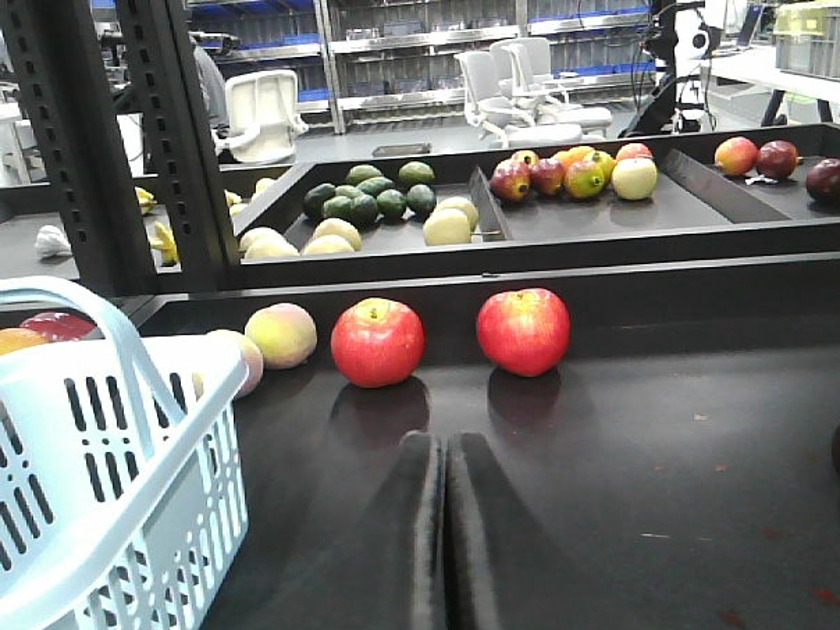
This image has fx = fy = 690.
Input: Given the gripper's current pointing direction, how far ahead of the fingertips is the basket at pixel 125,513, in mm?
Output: 171 millimetres
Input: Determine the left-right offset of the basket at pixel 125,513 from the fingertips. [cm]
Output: 14.7 centimetres to the left
